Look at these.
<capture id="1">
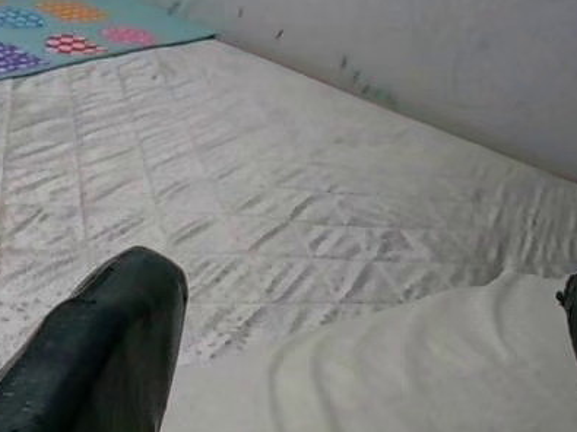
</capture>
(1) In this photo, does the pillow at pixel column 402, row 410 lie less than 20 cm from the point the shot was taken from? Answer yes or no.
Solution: no
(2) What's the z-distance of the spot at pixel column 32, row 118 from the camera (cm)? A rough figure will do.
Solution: 95
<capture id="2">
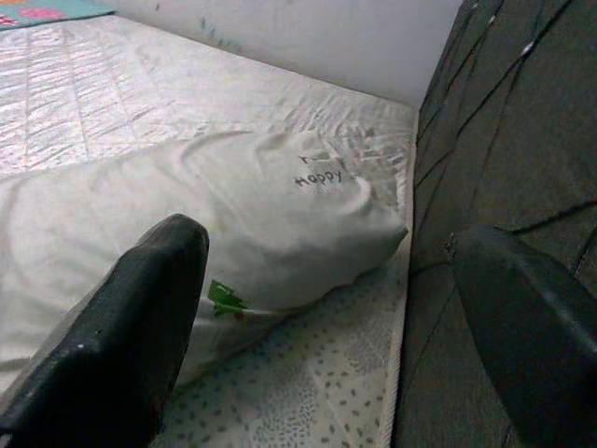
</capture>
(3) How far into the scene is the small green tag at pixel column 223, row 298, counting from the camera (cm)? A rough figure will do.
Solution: 36
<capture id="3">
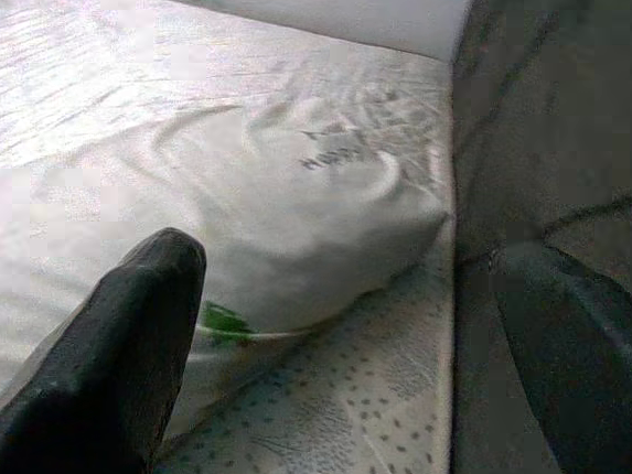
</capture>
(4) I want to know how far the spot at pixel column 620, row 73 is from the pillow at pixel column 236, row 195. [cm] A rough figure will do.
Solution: 29
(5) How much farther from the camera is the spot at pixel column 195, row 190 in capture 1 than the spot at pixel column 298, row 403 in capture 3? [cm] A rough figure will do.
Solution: 46
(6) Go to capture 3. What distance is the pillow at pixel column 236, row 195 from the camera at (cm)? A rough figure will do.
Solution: 39
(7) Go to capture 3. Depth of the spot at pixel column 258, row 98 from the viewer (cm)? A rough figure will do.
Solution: 87
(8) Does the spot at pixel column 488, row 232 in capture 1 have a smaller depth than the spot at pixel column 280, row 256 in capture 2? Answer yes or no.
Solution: no
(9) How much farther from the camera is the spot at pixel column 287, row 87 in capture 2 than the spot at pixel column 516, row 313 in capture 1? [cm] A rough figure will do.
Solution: 63
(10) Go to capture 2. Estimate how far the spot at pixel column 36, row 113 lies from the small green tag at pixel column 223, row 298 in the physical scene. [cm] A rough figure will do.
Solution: 67
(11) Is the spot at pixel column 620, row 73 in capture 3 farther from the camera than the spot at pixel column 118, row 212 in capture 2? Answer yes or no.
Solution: no
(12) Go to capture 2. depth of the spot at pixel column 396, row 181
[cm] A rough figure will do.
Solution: 84
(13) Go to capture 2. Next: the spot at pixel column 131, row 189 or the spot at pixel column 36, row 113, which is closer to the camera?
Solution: spot at pixel column 131, row 189
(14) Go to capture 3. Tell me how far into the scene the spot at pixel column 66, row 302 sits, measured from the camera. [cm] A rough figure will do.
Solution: 29
